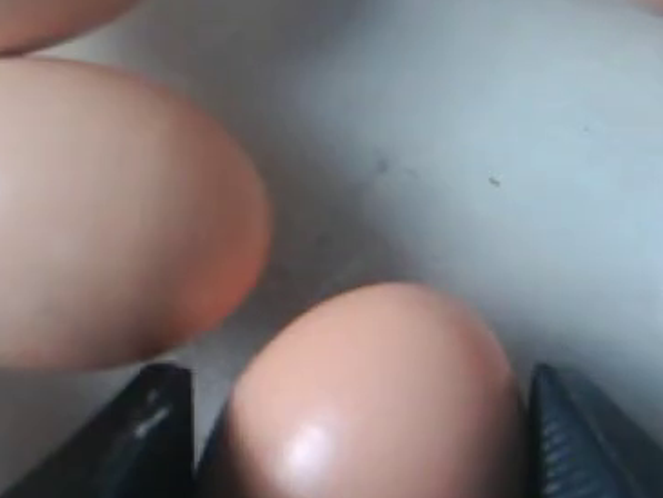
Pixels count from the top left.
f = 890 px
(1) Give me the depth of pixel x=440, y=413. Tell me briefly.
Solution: 0.104 meters.
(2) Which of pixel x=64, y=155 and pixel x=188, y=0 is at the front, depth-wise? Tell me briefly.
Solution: Should be pixel x=64, y=155.
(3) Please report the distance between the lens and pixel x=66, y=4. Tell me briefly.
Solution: About 0.105 meters from the camera.
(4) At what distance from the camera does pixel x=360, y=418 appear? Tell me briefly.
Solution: Looks like 0.103 meters.
